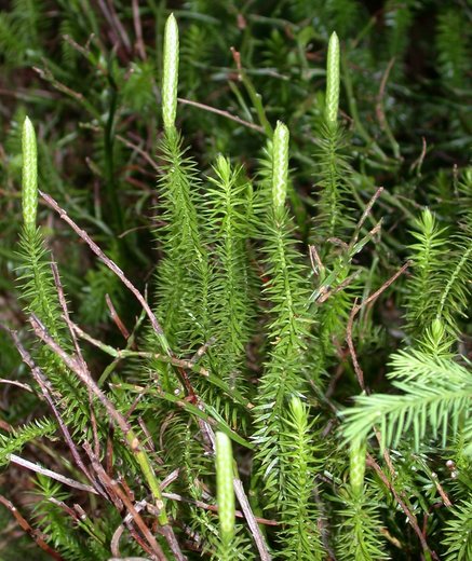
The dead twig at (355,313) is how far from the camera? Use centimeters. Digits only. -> 31.8
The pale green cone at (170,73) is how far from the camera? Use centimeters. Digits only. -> 30.1
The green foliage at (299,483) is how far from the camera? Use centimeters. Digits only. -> 28.9
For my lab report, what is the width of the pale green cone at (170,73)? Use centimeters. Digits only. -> 0.4
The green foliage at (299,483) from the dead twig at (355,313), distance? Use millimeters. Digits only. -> 53
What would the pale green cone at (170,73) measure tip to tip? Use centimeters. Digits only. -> 3.0
